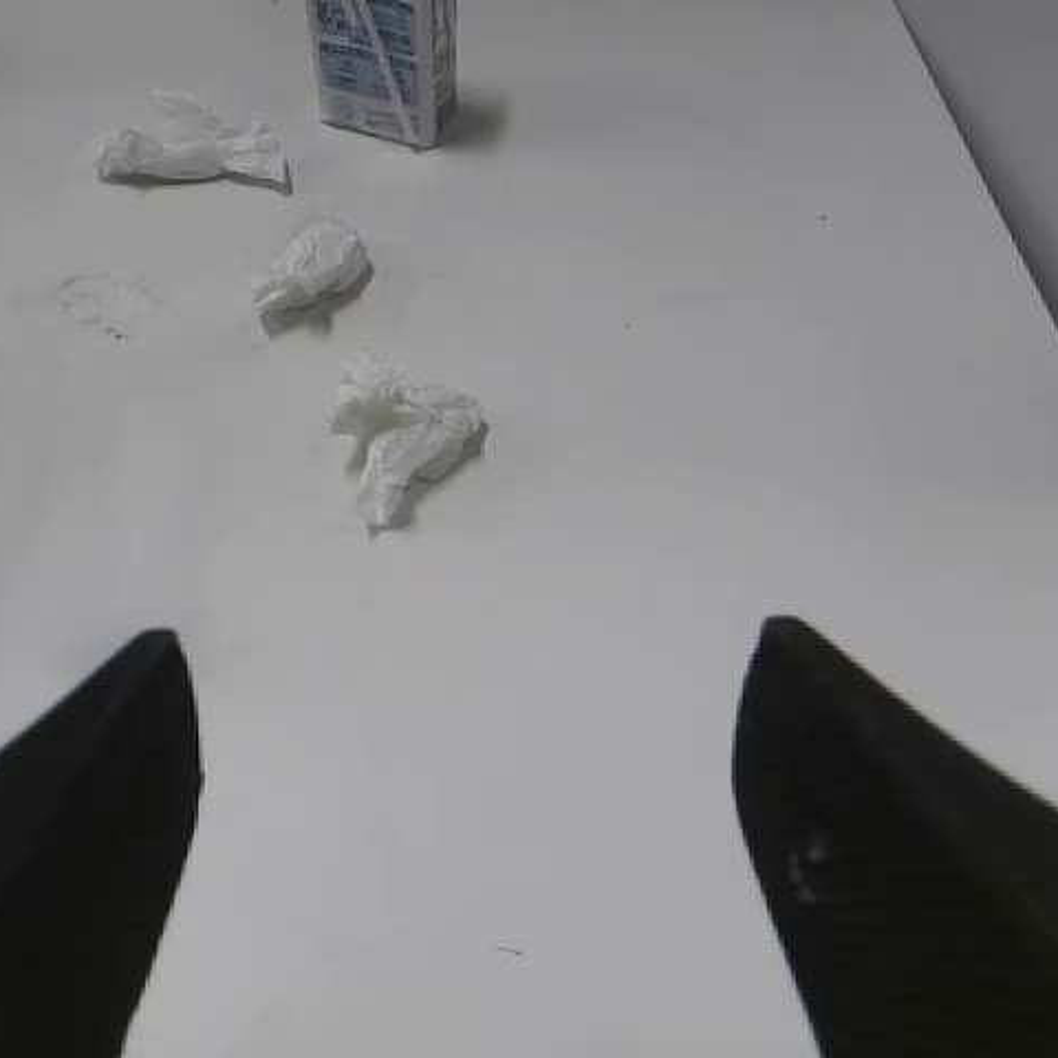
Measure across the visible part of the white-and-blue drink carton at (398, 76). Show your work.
Actual size ≈ 6.7 cm
Edges: (318, 76), (455, 76)
Size in pixels = 455 - 318 = 137 px
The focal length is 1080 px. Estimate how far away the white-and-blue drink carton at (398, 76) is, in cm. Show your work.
Distance from the camera = focal length * actual size / size in pixels = 1080 * 6.7 / 137 = 52.8 cm
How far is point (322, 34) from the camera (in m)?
0.516
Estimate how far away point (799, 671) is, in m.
0.105
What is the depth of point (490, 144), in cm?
54.6
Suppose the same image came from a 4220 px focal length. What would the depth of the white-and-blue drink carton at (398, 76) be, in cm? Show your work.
Distance from the camera = focal length * actual size / size in pixels = 4220 * 6.7 / 137 = 206.4 cm
